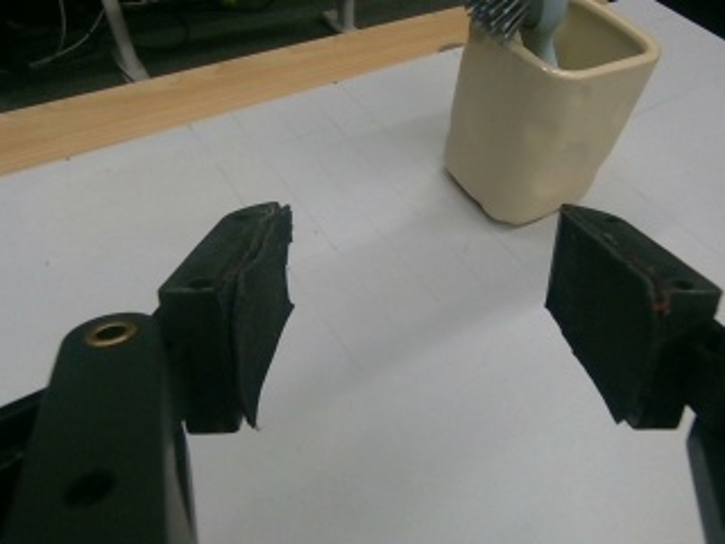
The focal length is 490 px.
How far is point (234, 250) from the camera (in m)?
0.088
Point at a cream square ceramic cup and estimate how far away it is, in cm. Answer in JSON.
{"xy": [540, 114], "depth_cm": 24.4}
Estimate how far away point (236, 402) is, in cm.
8.1
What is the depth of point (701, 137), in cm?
39.9
